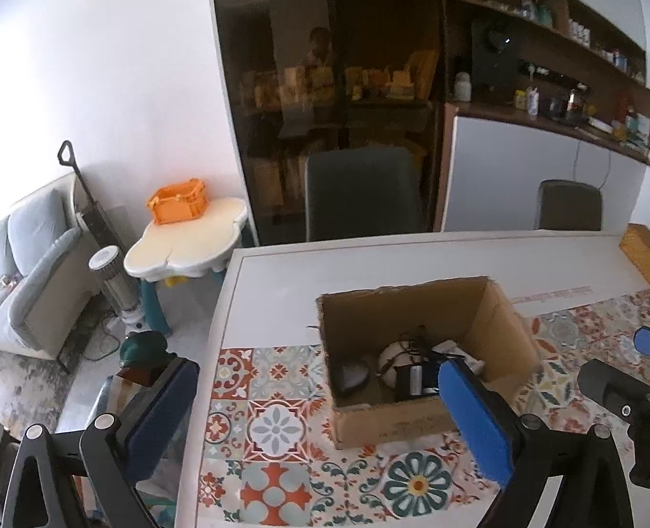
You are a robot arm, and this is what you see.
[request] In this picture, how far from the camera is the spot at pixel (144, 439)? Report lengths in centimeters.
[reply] 6.5 centimeters.
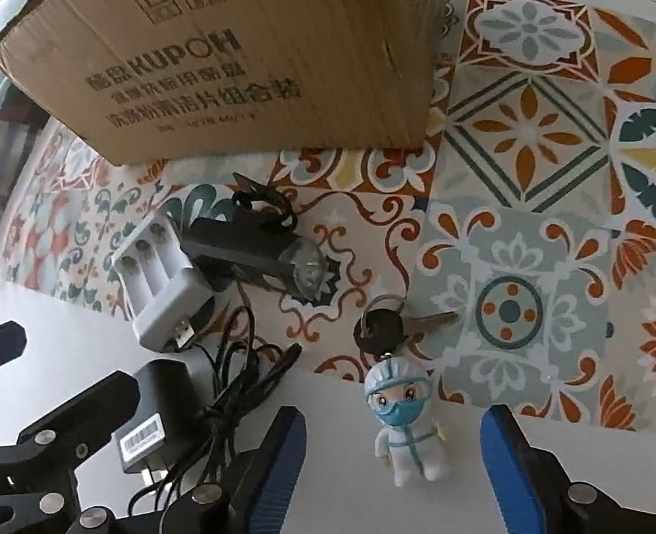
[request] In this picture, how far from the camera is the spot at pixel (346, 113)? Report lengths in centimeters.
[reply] 18.3 centimeters.
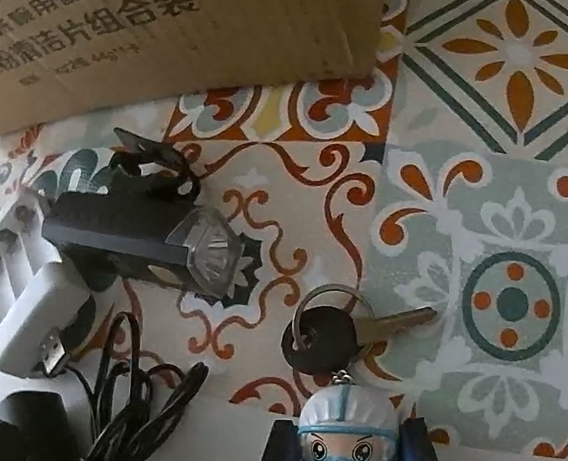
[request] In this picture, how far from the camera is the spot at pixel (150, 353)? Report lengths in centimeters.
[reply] 15.1 centimeters.
